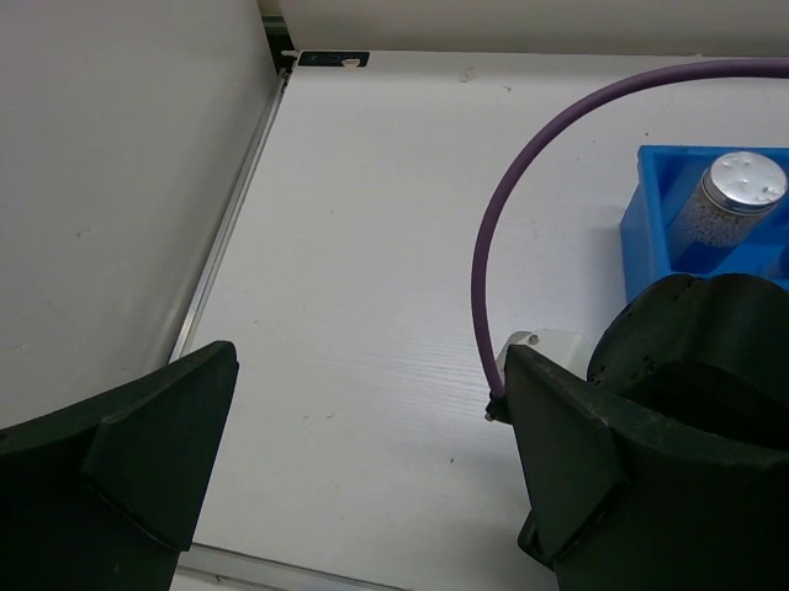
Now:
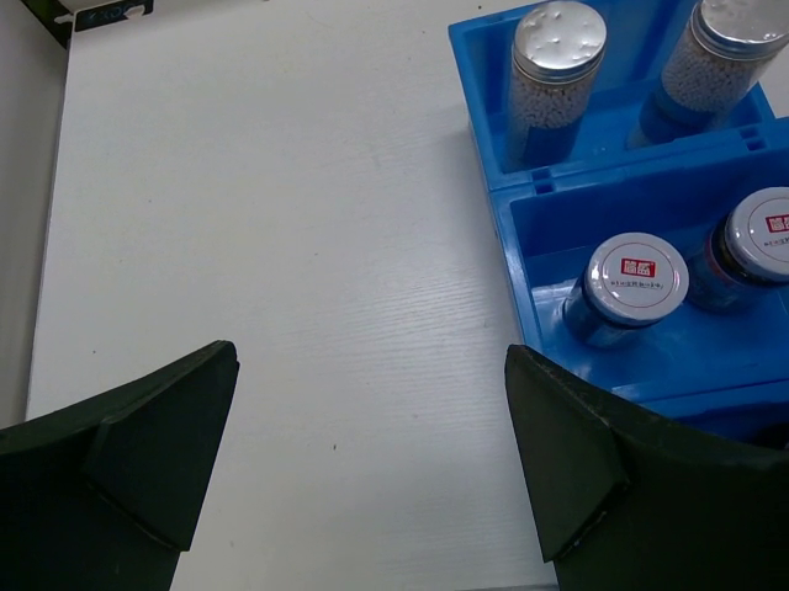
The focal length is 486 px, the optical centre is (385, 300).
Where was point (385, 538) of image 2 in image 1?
[481, 554]
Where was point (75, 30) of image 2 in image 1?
[298, 64]
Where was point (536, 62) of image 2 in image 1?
[725, 193]
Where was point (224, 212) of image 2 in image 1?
[394, 239]
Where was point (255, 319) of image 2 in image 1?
[403, 334]
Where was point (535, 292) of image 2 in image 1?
hidden
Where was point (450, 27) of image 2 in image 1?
[642, 147]
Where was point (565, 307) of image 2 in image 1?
hidden
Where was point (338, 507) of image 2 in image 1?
[444, 515]
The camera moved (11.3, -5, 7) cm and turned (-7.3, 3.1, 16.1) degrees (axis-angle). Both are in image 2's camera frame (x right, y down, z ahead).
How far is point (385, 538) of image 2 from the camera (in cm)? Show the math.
Match in image 1: (481, 554)
Lens distortion: small
With the camera's turn undone = (481, 554) rotated by (7.3, -3.1, -16.1) degrees = (504, 448)
Shift in x = 504 - 385 = 119 px
Pixels from centre = 504 - 385 = 119 px
Depth = (focal length * move right - pixels from centre * move ahead) / shift = (486 * 11.3 - 119 * 7) / 119 = (5491.8 - 833) / 119 = 4658.8 / 119 = 39.1 cm
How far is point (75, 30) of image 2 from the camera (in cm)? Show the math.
Match in image 1: (298, 64)
Lens distortion: small
With the camera's turn undone = (298, 64) rotated by (7.3, -3.1, -16.1) degrees = (187, 20)
Shift in x = 187 - 75 = 112 px
Pixels from centre = 187 - 385 = -198 px
Depth = (focal length * move right - pixels from centre * move ahead) / shift = (486 * 11.3 - (-198) * 7) / 112 = (5491.8 - (-1386)) / 112 = 6877.8 / 112 = 61.4 cm
